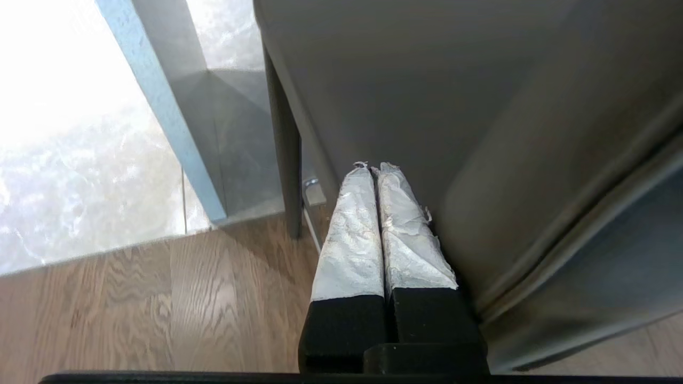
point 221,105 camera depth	107.7 cm
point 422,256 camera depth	9.2 cm
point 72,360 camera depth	66.6 cm
